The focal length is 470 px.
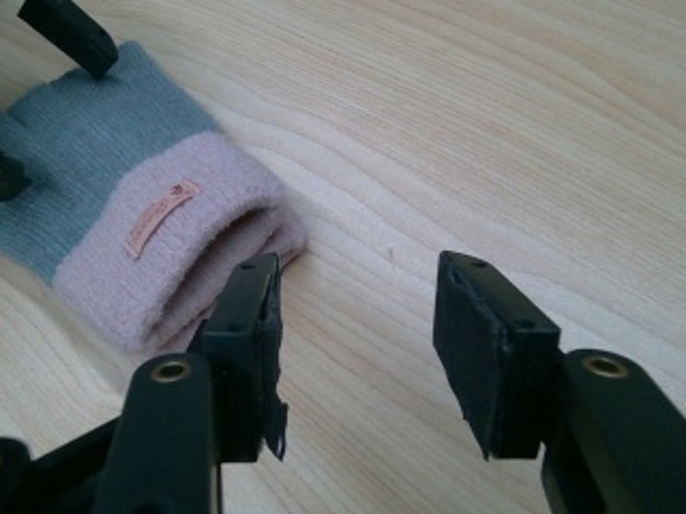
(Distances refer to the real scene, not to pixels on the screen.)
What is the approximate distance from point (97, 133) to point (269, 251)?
0.104 meters

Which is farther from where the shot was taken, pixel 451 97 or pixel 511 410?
pixel 451 97

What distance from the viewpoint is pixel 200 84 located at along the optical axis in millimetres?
233

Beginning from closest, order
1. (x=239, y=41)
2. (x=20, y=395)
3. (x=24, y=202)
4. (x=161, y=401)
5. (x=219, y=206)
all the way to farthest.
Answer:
1. (x=161, y=401)
2. (x=219, y=206)
3. (x=20, y=395)
4. (x=24, y=202)
5. (x=239, y=41)

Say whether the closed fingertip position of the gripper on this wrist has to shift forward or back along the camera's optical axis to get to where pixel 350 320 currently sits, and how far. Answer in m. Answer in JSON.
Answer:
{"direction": "forward", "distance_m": 0.066}

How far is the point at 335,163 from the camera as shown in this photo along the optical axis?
8.21 inches

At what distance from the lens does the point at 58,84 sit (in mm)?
221

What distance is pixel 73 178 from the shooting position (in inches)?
7.70

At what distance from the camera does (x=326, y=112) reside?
22.1 cm

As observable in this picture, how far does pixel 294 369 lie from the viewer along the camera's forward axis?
0.562 feet

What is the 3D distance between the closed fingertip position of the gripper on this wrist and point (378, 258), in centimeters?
7.7

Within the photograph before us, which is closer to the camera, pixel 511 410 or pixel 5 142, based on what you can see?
pixel 511 410

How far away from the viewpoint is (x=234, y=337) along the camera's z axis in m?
0.070

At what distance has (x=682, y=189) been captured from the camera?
0.640 feet

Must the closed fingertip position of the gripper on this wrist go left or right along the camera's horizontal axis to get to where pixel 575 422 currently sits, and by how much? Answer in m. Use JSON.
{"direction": "right", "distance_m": 0.029}

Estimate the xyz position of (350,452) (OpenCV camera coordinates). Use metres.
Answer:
(0.002, 0.067, 0.159)

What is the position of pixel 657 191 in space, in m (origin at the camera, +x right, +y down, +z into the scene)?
(0.127, -0.027, 0.195)

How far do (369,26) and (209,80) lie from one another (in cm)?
8.8

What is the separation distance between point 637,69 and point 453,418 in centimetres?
18.3

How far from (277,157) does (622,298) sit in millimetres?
151

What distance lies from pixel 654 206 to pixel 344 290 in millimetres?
129

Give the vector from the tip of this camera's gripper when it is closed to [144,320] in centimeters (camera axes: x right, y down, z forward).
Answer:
(-6.5, 1.3, 3.0)

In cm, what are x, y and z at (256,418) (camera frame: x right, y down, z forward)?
(-1.4, 2.5, 7.3)

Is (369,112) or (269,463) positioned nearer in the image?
(269,463)

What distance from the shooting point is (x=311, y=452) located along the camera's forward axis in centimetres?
15.9

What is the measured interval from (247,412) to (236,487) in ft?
0.329

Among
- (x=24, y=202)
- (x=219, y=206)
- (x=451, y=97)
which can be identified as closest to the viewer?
(x=219, y=206)
